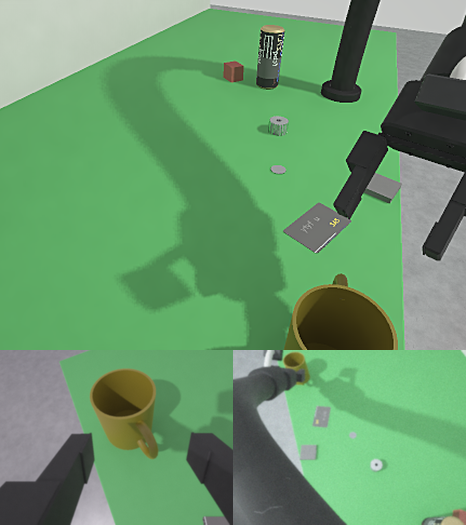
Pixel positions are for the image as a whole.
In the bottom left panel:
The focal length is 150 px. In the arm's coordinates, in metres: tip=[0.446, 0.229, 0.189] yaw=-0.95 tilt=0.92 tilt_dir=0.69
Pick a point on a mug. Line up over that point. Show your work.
Mug: at (126, 401)
Where the gripper would land if lowered straight down: (141, 478)
Gap right in the picture ≈ -0.018 m
Gap up in the picture ≈ 0.116 m
Picture right, in the arm's axes = (cos(yaw), sin(yaw)) = (cos(-0.95), sin(-0.95)) = (0.582, -0.813)
Picture up, in the arm's axes = (-sin(yaw), cos(yaw)) = (0.813, 0.582)
Move = gap right · picture right + gap up · picture up = -0.018 · (0.582, -0.813) + 0.116 · (0.813, 0.582) = (0.084, 0.082) m
Target = tip + move = (0.446, 0.229) + (0.084, 0.082) = (0.530, 0.311) m
Distance to move = √(0.084² + 0.082²) = 0.117 m
Already lined up (within 0.02 m)? 0.117 ≥ 0.02, so no
